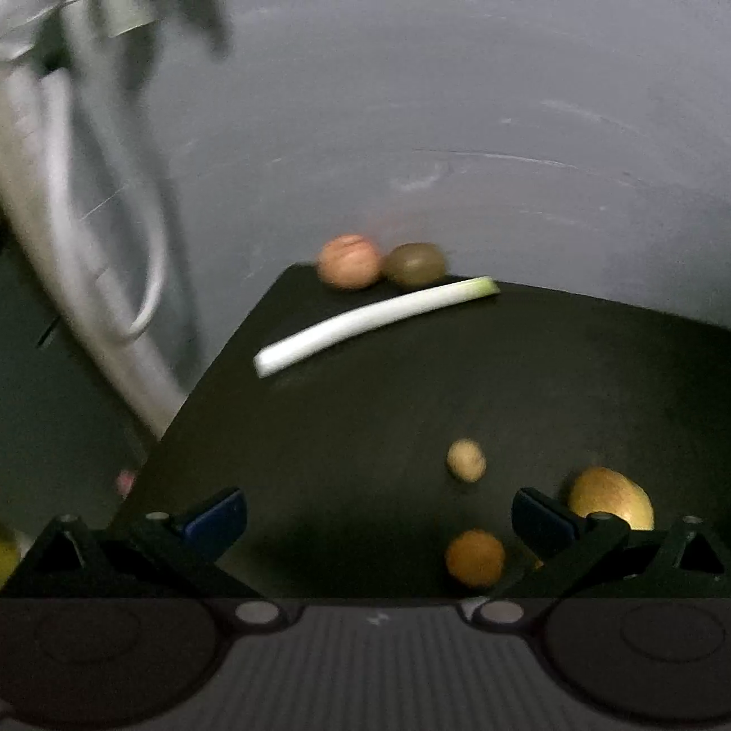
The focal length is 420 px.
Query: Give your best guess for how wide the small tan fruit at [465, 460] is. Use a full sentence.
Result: To fit around the small tan fruit at [465, 460], the fingers should spread 2.8 centimetres.
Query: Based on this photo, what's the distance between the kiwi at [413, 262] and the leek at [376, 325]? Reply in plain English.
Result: Straight-line distance, the kiwi at [413, 262] to the leek at [376, 325]: 7.5 centimetres.
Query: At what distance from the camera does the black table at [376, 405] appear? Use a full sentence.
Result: The black table at [376, 405] sits 35.3 centimetres from the camera.
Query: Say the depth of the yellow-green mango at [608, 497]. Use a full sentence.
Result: The distance from the camera to the yellow-green mango at [608, 497] is 22.2 centimetres.
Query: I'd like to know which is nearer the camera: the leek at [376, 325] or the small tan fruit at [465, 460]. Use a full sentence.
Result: Between the leek at [376, 325] and the small tan fruit at [465, 460], the lens is nearest to the small tan fruit.
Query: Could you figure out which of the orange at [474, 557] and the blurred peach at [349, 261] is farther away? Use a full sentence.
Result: In terms of distance to the camera, between the orange at [474, 557] and the blurred peach at [349, 261] the larger belongs to the blurred peach.
